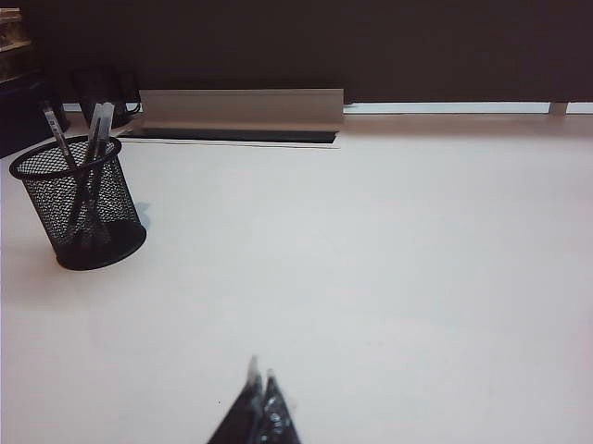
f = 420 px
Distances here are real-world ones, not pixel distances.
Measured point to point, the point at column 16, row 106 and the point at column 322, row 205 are 54.8 centimeters apart.
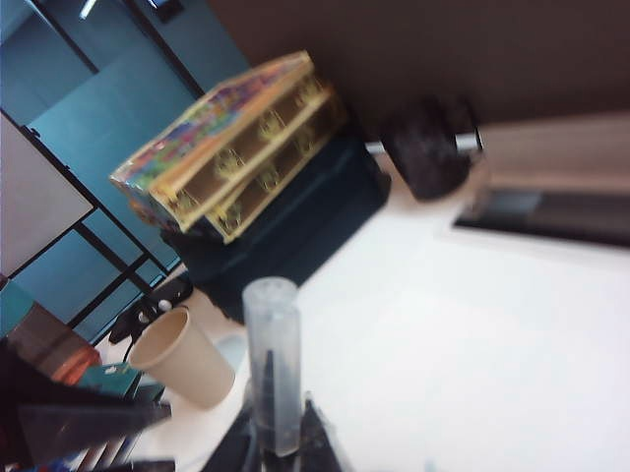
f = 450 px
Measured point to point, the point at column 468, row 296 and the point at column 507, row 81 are 22.2 centimeters apart.
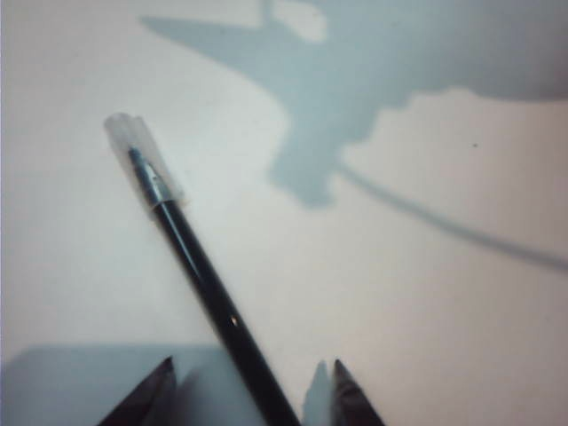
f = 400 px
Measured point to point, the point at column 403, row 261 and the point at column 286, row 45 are 9.6 centimeters apart.
